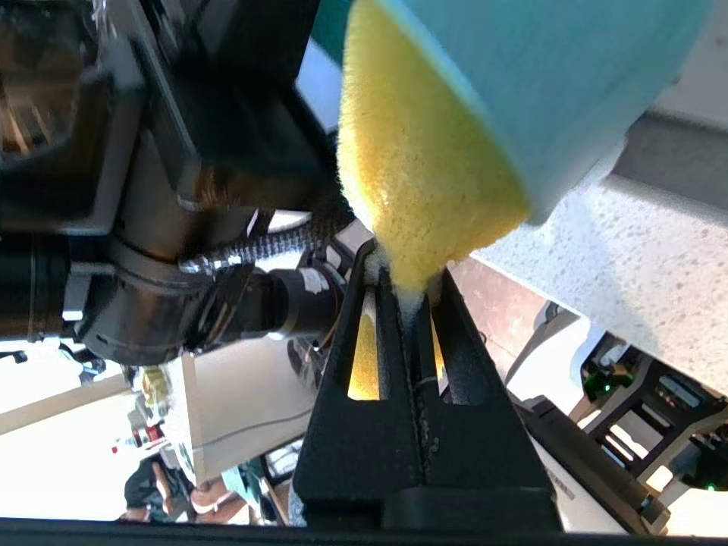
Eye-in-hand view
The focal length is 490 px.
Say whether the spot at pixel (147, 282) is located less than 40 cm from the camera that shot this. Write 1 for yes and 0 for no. 1
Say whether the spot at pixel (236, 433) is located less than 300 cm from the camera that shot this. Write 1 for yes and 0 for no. 1
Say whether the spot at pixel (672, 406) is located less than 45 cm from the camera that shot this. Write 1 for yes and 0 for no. 0
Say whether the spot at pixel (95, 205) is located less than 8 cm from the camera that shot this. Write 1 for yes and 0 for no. 0
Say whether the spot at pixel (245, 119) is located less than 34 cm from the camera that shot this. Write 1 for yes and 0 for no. 1
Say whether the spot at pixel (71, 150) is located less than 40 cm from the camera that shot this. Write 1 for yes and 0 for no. 1
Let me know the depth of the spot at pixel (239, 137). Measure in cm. 13.2 cm
